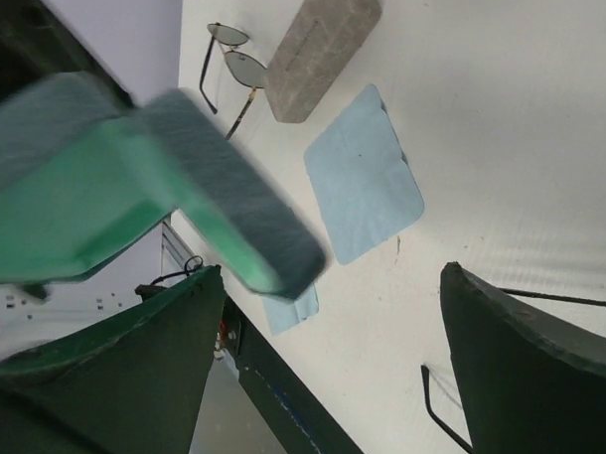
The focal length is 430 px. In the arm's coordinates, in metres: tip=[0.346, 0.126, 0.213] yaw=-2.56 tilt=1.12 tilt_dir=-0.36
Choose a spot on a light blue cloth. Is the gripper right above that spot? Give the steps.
Light blue cloth: at (370, 202)
Where the gripper would land: (569, 237)
Gap right in the picture ≈ -0.184 m
Gap up in the picture ≈ 0.020 m
Picture right, in the arm's axes = (cos(yaw), sin(yaw)) = (cos(-2.56), sin(-2.56)) = (-0.836, -0.549)
Picture up, in the arm's axes = (-sin(yaw), cos(yaw)) = (0.549, -0.836)
Move = gap right × picture right + gap up × picture up = -0.184 × (-0.836, -0.549) + 0.020 × (0.549, -0.836) = (0.165, 0.084) m
Goal = tip + move = (0.346, 0.126) + (0.165, 0.084) = (0.511, 0.210) m
Length of the move = √(0.165² + 0.084²) = 0.185 m
Lined up (within 0.02 m)? 0.185 ≥ 0.02, so no
